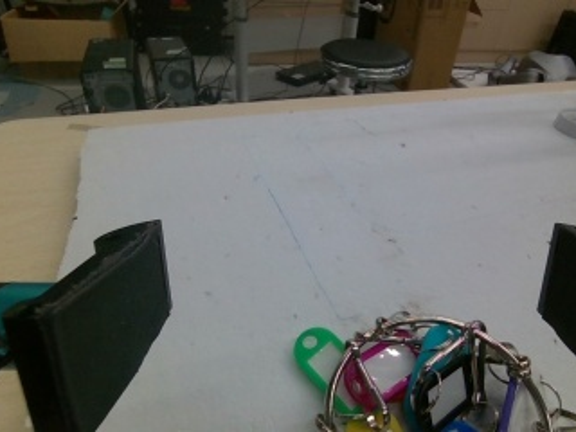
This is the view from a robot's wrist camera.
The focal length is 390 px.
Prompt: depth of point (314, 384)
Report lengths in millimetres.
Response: 176 mm

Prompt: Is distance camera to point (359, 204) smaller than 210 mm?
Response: no

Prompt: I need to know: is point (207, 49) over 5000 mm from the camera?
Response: no

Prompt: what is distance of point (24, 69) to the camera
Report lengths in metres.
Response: 2.235 m

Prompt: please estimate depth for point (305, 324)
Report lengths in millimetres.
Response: 204 mm

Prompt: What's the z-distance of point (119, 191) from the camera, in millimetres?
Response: 292 mm

